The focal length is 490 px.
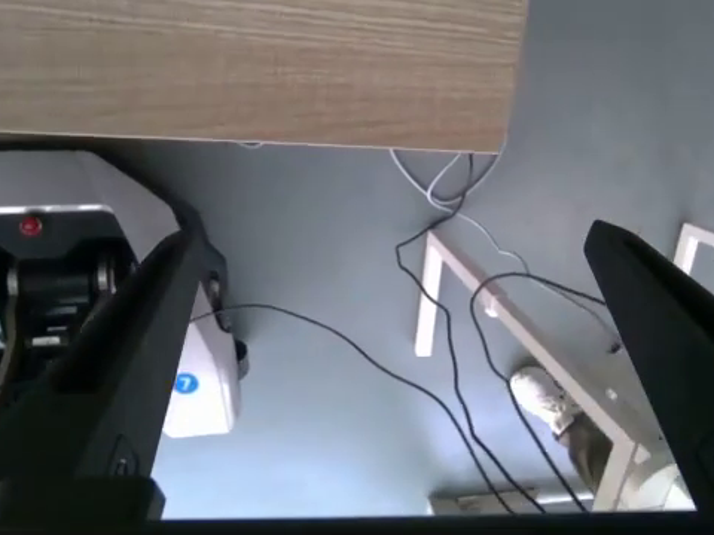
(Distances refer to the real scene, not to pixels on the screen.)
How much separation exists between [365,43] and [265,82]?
61 mm

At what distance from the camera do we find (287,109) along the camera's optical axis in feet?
0.930

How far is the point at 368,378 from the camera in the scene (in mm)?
1152

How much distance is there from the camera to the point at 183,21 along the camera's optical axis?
0.852 ft

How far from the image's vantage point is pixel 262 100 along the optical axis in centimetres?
28.0

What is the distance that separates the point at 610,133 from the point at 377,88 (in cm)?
98.5

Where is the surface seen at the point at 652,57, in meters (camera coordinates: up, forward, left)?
(0.454, 1.039, -0.636)

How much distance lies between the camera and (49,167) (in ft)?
2.469

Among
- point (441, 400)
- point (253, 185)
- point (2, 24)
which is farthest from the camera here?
point (441, 400)

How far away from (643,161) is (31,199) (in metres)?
1.226

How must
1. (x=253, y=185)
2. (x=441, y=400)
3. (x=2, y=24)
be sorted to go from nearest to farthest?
(x=2, y=24)
(x=253, y=185)
(x=441, y=400)

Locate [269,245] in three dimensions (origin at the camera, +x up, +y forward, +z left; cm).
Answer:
(4.5, 100.2, 17.9)

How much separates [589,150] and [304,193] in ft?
2.117

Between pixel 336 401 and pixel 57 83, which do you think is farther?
pixel 336 401

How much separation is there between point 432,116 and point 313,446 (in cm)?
104.6

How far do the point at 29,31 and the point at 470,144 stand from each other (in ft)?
0.838

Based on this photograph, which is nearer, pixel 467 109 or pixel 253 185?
pixel 467 109

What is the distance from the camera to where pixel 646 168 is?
1.123 metres

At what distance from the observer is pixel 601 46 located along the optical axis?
1.012 meters

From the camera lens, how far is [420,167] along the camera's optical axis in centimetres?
101.6

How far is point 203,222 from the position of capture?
37.94 inches

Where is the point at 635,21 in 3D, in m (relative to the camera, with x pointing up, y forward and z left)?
(0.514, 1.007, -0.582)

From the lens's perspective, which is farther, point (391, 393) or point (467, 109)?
point (391, 393)
